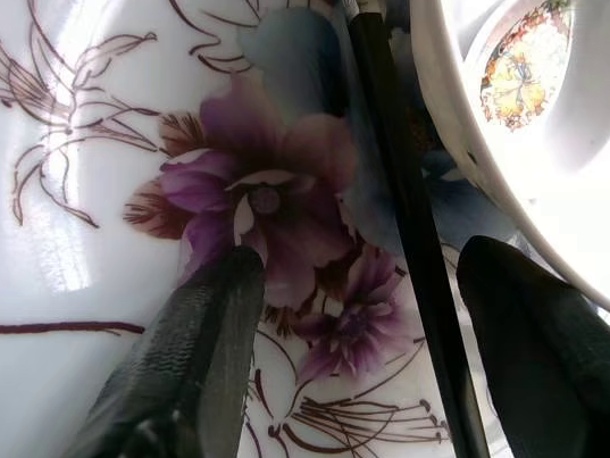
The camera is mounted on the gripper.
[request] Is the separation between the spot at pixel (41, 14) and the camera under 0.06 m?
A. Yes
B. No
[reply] B
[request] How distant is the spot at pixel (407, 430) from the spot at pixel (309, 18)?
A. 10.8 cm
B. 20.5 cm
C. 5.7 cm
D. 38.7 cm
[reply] A
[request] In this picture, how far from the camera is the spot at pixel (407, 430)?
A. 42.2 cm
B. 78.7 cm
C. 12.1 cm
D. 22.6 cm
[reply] C
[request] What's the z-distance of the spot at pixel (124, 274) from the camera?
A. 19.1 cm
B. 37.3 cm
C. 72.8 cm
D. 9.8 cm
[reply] D
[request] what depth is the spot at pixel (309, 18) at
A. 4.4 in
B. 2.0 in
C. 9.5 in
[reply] A
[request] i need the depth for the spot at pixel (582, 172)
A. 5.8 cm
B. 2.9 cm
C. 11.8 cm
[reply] C
